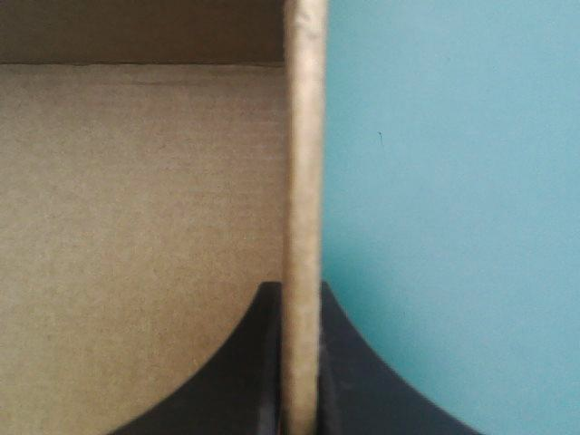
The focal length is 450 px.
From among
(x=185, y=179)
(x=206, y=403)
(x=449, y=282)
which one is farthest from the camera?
(x=449, y=282)

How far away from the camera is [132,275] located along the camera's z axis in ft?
0.510

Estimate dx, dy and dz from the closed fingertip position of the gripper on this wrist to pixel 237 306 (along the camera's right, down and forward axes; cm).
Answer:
(-1.9, 0.7, 3.7)

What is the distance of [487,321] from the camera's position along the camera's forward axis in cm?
32.2

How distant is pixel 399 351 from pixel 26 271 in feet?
0.843

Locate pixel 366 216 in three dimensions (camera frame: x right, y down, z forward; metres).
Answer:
(0.063, 0.016, 0.361)

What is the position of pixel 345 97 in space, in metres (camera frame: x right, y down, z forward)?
(0.050, -0.087, 0.396)

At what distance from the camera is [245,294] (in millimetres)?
159

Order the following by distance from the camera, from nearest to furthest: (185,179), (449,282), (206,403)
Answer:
(206,403) < (185,179) < (449,282)

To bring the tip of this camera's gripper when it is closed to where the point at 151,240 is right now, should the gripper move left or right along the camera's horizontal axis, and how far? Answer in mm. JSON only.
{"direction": "left", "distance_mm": 49}

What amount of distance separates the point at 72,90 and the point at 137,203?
0.043 m

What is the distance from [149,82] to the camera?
0.489ft

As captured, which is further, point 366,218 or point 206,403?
point 366,218

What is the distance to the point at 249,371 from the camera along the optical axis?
0.251 feet

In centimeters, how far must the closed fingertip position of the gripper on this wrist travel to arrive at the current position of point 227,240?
4.4

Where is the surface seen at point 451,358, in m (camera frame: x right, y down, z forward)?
(0.115, 0.115, 0.320)

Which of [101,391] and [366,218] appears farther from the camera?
[366,218]

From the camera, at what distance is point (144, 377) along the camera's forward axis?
0.516 feet

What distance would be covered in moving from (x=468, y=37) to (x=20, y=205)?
1.203ft

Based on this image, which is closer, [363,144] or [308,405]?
[308,405]

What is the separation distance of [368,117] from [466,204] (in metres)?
0.108

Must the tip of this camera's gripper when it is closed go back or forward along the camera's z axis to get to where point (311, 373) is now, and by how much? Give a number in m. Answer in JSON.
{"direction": "back", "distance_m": 0.051}

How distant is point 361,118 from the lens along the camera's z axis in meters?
0.387

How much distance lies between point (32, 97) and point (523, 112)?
0.345 m

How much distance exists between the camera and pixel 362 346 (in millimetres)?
87

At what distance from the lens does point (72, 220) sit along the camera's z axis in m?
0.153

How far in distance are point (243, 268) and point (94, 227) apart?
5.2 centimetres
